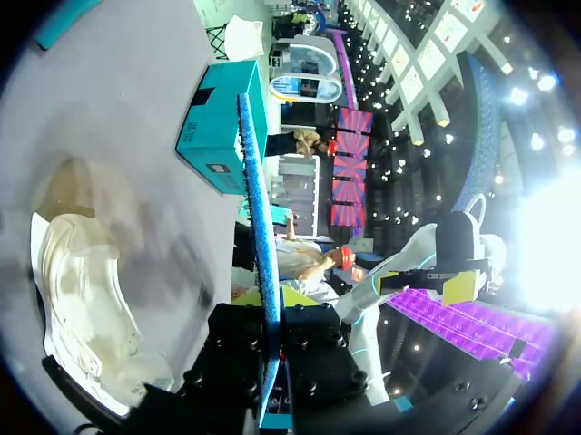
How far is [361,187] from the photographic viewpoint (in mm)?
6579

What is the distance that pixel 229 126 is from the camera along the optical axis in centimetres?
35.3

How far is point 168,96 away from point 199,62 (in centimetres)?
16.8

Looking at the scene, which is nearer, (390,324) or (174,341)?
(174,341)

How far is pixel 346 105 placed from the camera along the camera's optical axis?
6.240 meters

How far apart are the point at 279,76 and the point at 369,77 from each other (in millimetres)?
4145

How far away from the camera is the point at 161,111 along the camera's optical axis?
26.8cm

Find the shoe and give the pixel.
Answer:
(82, 290)

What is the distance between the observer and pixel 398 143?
498.4 centimetres

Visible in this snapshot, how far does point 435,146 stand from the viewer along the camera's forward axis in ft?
11.482

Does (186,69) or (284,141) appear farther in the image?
(284,141)

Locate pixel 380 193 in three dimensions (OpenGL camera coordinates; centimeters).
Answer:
(334.4, 81.2, -600.3)

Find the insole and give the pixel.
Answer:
(258,217)

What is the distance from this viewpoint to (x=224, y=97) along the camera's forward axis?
0.367m

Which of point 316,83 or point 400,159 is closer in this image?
point 316,83

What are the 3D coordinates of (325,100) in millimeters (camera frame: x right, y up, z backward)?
(1255, 3528, -4929)

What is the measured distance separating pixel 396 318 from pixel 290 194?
5503mm

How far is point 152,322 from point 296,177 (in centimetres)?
690.5

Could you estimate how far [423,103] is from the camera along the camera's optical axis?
3388 millimetres
